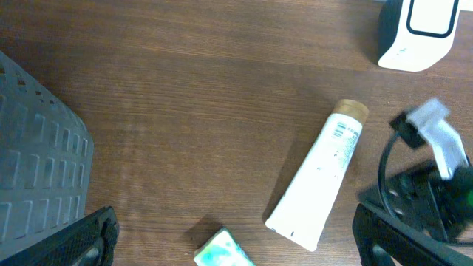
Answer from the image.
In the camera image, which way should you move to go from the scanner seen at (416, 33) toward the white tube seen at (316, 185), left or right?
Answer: Left.
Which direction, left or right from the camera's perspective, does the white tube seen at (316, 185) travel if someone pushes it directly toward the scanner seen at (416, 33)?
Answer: Right.
